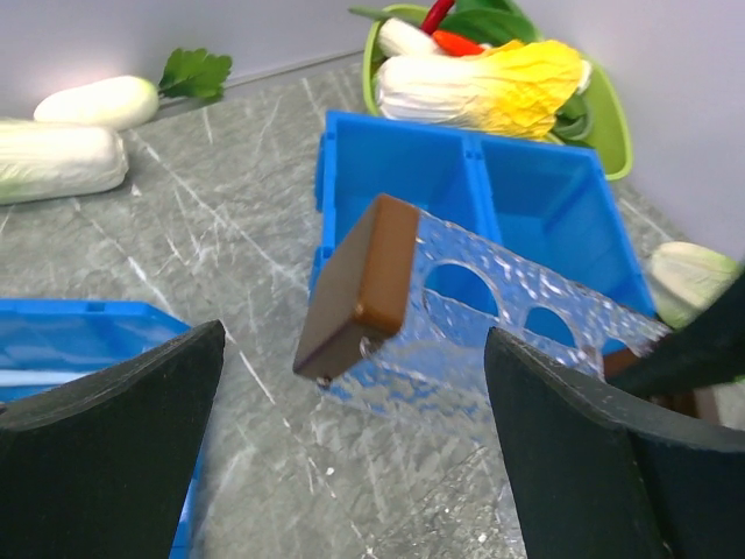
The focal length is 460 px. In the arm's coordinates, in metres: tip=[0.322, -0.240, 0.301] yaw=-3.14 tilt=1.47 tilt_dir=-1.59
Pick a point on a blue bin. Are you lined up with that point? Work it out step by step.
Blue bin: pixel (55, 342)
Going straight down, the gripper lands at: (295, 487)
Error right in the picture ≈ -0.194 m
Error up in the picture ≈ 0.080 m
Picture right, in the arm's axes = (cos(yaw), sin(yaw)) = (cos(-3.14), sin(-3.14)) = (-1.000, -0.002)
Picture up, in the arm's axes = (-sin(yaw), cos(yaw)) = (0.002, -1.000)
Move = error right × picture right + error up × picture up = -0.194 × (-1.000, -0.002) + 0.080 × (0.002, -1.000) = (0.194, -0.080) m
Goal = tip + move = (0.322, -0.240) + (0.194, -0.080) = (0.516, -0.320) m
Length of the move = √(0.194² + (-0.080)²) = 0.210 m
Lined up (within 0.02 m)? 0.210 ≥ 0.02, so no
